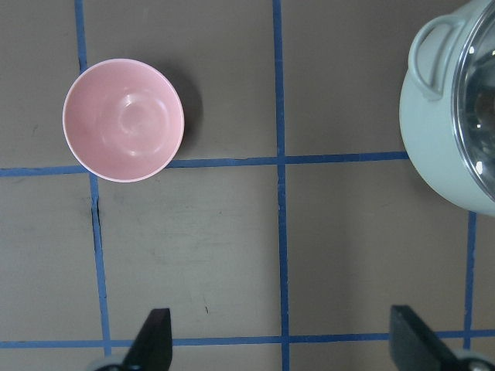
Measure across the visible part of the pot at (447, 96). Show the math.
Real span ~ 18.9 cm
Edge pixels: (447, 15), (447, 199)
Apparent span = 199 - 15 = 184 px
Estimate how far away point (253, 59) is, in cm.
43.6
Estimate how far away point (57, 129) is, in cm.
45.2
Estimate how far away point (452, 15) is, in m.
0.31
